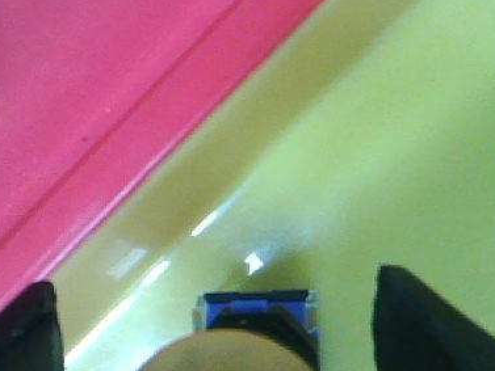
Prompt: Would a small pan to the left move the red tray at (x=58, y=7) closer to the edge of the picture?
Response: No

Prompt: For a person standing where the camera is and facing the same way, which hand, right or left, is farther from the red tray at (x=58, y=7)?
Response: Right

